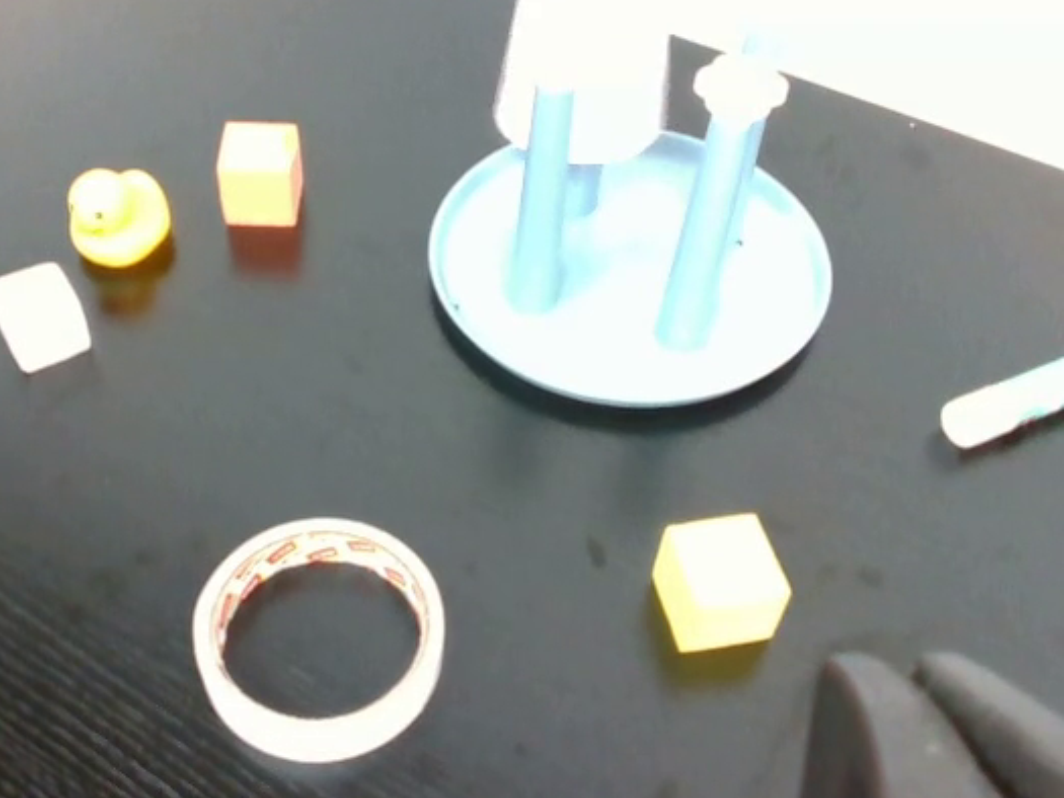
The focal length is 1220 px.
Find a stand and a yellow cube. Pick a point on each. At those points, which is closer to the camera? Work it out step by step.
Stand: at (629, 292), depth ≈ 57.3 cm
Yellow cube: at (718, 584), depth ≈ 43.6 cm
Comparison: 43.6 < 57.3
Closer to the camera: yellow cube
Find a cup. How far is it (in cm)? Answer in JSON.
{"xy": [588, 65], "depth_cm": 51.3}
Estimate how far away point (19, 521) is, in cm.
50.5
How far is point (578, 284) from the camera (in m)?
0.576
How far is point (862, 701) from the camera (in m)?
0.102
